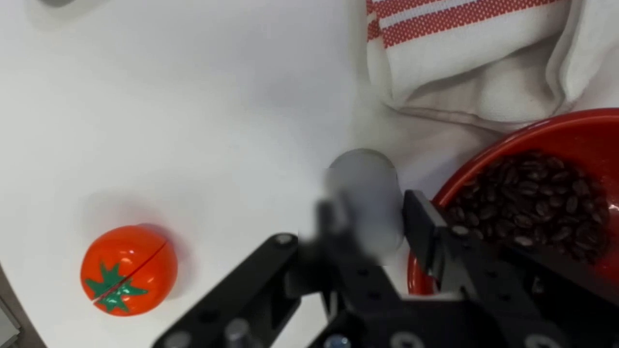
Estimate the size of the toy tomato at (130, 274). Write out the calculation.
Actual size ≈ 5.7 cm
Edge pixels: (115, 228), (143, 313)
Apparent size = sqrt((143 - 115)^2 + (313 - 228)^2) = 89 px
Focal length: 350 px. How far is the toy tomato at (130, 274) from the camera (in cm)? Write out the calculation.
Depth = focal length * actual size / apparent size = 350 * 5.7 / 89 = 22.4 cm
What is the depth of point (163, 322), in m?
0.282
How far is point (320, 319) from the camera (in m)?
0.271
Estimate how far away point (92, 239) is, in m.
0.262
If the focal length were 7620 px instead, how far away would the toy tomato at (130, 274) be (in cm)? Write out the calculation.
Depth = focal length * actual size / apparent size = 7620 * 5.7 / 89 = 488.0 cm
